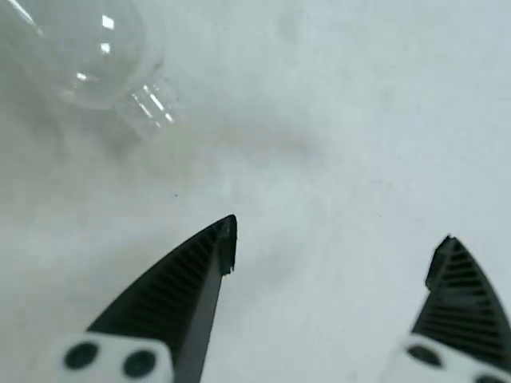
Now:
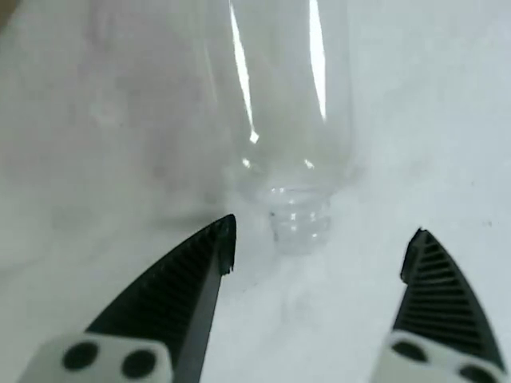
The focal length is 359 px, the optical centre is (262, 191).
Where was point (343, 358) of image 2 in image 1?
[304, 245]
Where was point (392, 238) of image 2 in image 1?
[299, 113]
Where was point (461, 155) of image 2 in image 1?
out of view
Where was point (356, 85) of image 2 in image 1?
out of view
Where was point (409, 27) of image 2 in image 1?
out of view
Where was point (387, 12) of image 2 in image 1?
out of view
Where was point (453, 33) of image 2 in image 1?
out of view
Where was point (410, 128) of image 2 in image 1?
out of view
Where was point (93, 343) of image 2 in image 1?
on the gripper
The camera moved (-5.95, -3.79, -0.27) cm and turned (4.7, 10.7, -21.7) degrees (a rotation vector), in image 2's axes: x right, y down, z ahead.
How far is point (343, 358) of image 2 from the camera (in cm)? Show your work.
Match in image 1: (304, 245)
Lens distortion: small
Corrected for the turn = (304, 245) rotated by (-4.7, -10.7, 21.7) degrees = (209, 274)
Parallax in x = 209 - 343 = -134 px
Pixels from centre = 209 - 262 = -53 px
Depth = (focal length × move right - pixels from centre × move ahead) / parallax = (359 × (-5.95) - (-53) × (-0.27)) / (-134) = (-2136.05 - 14.31) / (-134) = -2150.36 / (-134) = 16.0 cm
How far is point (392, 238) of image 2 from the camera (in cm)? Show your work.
Match in image 1: (299, 113)
Lens distortion: small
Corrected for the turn = (299, 113) rotated by (-4.7, -10.7, 21.7) degrees = (253, 150)
Parallax in x = 253 - 392 = -139 px
Pixels from centre = 253 - 262 = -9 px
Depth = (focal length × move right - pixels from centre × move ahead) / parallax = (359 × (-5.95) - (-9) × (-0.27)) / (-139) = (-2136.05 - 2.43) / (-139) = -2138.48 / (-139) = 15.4 cm
